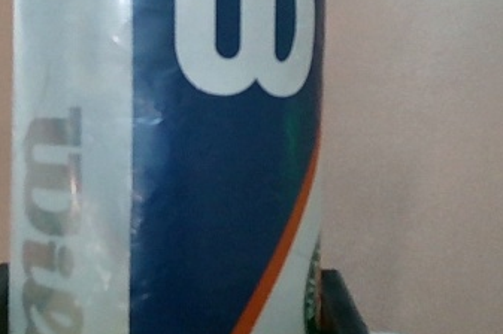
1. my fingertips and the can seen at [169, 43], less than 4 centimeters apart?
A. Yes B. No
B. No
